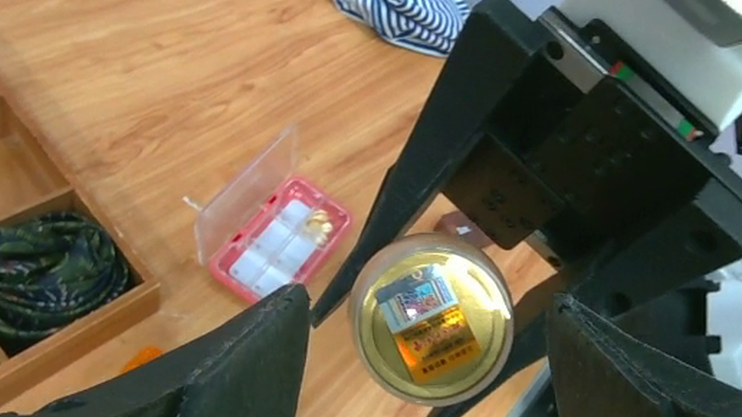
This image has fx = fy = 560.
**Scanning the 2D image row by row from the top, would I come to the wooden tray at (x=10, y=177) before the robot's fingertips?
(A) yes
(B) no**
A

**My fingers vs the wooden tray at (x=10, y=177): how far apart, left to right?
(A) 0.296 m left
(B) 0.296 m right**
A

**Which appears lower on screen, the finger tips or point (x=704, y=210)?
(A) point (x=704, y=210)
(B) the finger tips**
B

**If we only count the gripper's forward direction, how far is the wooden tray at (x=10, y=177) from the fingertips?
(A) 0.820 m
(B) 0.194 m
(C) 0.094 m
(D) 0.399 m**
B

